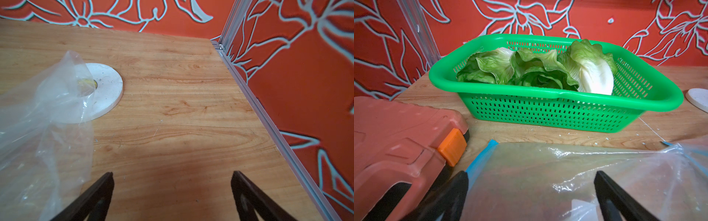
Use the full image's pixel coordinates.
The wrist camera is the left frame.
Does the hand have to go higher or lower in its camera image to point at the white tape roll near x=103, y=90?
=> Up.
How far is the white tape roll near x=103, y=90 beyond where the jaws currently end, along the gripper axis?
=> 13.7 cm.
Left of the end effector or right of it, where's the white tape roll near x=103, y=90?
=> Left.
